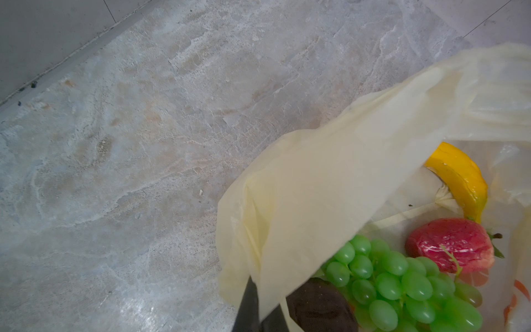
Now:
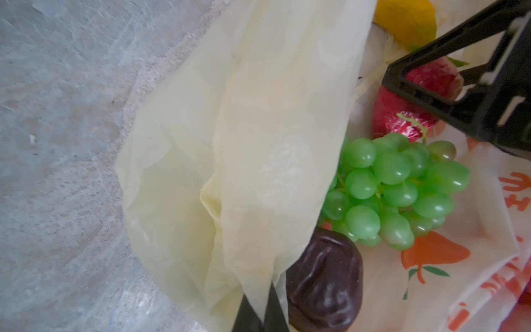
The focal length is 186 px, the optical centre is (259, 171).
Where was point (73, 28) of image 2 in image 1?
[238, 134]
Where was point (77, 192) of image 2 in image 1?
[213, 232]
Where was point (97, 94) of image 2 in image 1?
[240, 174]
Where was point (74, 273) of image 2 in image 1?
[195, 286]
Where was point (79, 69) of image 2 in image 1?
[235, 157]
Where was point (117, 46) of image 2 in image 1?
[258, 148]
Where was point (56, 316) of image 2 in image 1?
[178, 312]
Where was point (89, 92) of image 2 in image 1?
[236, 172]
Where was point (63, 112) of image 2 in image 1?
[220, 180]
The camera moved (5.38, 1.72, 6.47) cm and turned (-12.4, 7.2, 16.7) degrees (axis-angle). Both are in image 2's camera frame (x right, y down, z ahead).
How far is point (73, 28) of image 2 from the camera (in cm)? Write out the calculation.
In image 1: (238, 134)
Lens distortion: small, but non-square pixels can throw off triangulation
Depth ≈ 11.4 cm
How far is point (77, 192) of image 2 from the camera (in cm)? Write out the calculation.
In image 1: (213, 232)
Lens distortion: small
Corrected for the turn = (213, 232) rotated by (12.4, -7.2, -16.7) degrees = (204, 205)
Parallax in x = 204 − 77 = 127 px
Pixels from centre = 204 − 259 = -55 px
Depth = (focal length × move right − pixels from centre × move ahead) / parallax = (186 × 5.38 − (-55) × 6.47) / 127 = (1000.68 − (-355.85)) / 127 = 1356.53 / 127 = 10.7 cm
